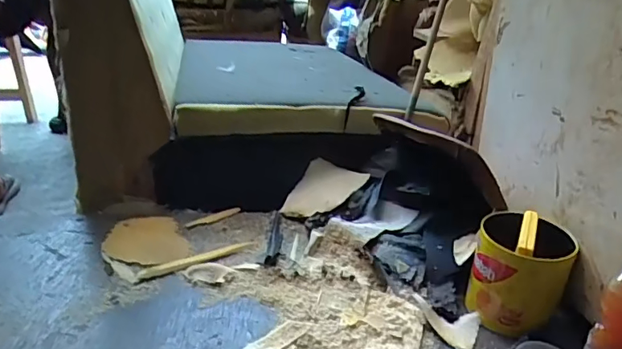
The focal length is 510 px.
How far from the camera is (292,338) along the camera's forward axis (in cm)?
78.6

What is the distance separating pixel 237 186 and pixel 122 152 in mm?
285

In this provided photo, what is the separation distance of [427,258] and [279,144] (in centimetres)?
46.6

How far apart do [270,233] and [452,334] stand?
42.7 centimetres

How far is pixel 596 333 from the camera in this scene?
0.674 meters

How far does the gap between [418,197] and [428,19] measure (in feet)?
2.433

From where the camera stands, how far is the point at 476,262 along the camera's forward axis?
0.831 meters

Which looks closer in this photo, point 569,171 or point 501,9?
point 569,171

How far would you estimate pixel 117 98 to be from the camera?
1.087m

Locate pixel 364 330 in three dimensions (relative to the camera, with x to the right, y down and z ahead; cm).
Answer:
(8.4, 24.7, 80.1)

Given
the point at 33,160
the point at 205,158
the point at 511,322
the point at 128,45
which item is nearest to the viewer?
the point at 511,322

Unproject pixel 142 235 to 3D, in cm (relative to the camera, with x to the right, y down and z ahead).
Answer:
(-33.3, 12.1, 101.7)

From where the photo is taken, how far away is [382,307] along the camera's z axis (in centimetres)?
85.5

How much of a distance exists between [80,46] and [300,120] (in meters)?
0.485

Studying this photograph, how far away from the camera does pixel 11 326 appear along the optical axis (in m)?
0.788

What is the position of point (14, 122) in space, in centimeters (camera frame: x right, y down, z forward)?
(-115.6, -20.4, 201.6)

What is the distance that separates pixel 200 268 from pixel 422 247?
1.367 ft

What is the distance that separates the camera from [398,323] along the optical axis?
2.673 ft

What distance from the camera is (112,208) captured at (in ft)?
3.883

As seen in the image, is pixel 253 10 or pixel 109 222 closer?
pixel 109 222

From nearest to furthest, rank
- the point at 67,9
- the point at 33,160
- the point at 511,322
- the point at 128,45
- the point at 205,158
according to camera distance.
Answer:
1. the point at 511,322
2. the point at 67,9
3. the point at 128,45
4. the point at 205,158
5. the point at 33,160

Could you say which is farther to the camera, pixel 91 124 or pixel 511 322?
pixel 91 124

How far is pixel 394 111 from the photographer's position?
118.2 cm
